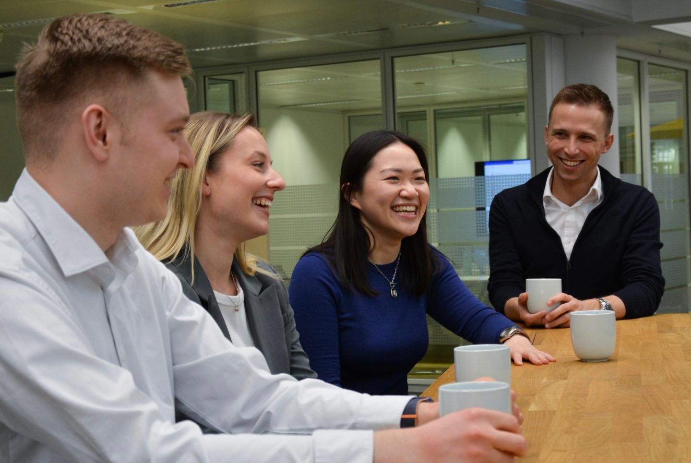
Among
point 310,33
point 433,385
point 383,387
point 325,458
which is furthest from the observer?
point 310,33

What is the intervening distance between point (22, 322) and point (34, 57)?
1.26ft

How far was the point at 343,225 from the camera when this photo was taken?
255 cm

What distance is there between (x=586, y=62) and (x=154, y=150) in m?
5.44

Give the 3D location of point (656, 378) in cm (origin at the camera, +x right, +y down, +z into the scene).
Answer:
(69, 32, 188)

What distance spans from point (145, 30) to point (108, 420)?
558mm

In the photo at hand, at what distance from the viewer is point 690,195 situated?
7754 millimetres

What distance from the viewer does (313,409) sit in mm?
1403

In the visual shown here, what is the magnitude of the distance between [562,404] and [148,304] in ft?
2.73

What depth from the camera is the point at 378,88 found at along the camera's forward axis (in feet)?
21.9

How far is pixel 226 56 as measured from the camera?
6766mm

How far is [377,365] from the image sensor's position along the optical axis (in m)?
2.38

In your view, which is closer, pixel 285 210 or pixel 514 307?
pixel 514 307

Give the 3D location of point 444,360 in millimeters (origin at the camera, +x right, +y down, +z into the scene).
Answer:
(739, 967, 6387)

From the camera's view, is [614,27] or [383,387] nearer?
[383,387]

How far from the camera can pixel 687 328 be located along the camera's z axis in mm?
2643

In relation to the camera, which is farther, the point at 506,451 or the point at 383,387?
the point at 383,387

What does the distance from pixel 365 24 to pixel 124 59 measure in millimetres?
4678

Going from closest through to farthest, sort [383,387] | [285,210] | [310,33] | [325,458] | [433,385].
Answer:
1. [325,458]
2. [433,385]
3. [383,387]
4. [310,33]
5. [285,210]

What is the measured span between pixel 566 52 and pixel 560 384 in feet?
15.7

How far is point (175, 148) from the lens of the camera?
1229 millimetres

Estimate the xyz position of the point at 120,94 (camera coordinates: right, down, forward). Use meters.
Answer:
(-0.31, -0.19, 1.16)

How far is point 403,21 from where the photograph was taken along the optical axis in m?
5.57
